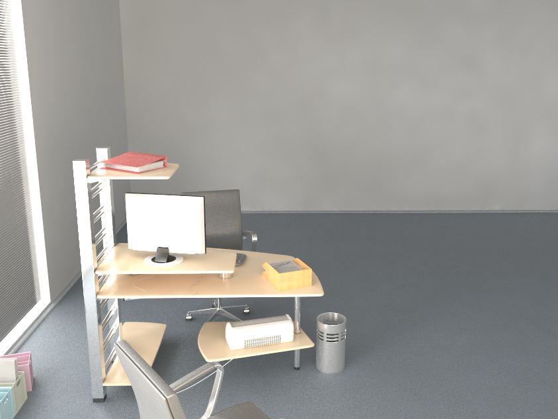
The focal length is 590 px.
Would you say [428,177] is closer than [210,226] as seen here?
No

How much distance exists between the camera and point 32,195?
496cm

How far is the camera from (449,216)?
317 inches

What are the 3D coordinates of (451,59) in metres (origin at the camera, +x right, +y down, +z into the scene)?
(2.30, -2.00, 7.72)

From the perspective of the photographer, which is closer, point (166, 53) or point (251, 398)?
point (251, 398)

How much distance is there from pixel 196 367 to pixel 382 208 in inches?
184

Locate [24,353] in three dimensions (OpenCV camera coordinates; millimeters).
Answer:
(-1720, 971, 4048)

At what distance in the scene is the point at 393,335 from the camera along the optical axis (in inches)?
184

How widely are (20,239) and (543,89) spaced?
673 centimetres

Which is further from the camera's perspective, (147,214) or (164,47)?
(164,47)

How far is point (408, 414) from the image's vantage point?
12.0 feet

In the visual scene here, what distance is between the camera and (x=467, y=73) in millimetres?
7778

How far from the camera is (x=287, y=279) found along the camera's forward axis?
369 cm

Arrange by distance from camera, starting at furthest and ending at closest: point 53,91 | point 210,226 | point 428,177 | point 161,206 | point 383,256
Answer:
point 428,177, point 383,256, point 53,91, point 210,226, point 161,206

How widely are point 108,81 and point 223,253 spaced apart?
13.0 ft

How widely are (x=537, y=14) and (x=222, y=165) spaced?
4646 millimetres

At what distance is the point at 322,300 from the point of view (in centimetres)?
534

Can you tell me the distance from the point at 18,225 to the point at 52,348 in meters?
1.01

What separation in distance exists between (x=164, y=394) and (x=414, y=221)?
621cm

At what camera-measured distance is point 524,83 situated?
7.82 m

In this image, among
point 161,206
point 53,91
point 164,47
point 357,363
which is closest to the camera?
point 161,206

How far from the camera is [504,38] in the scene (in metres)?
7.66

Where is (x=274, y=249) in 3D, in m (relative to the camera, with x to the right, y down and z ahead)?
(-0.05, 0.46, 6.70)
